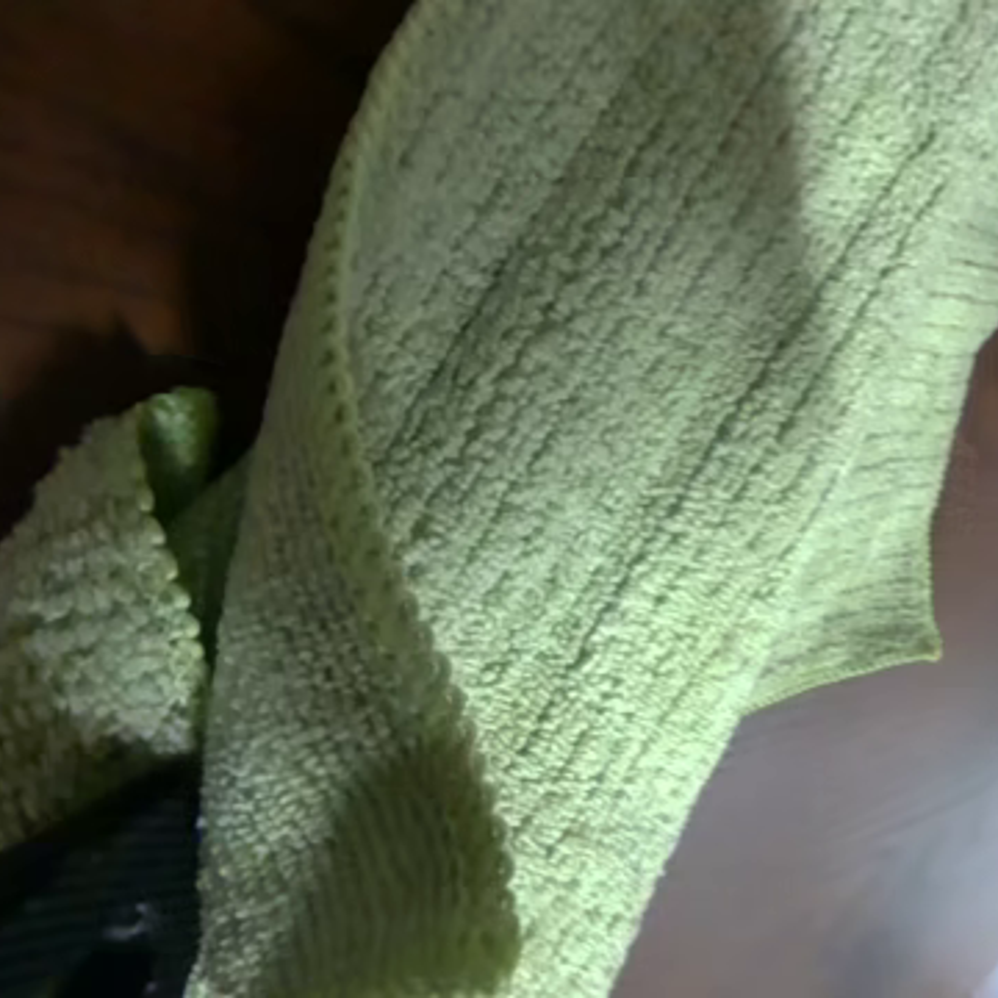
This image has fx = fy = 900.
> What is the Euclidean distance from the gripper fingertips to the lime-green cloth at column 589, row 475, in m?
0.047 m.
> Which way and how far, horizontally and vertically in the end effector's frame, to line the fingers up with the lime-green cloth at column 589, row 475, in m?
Left: 0.005 m; up: 0.021 m.
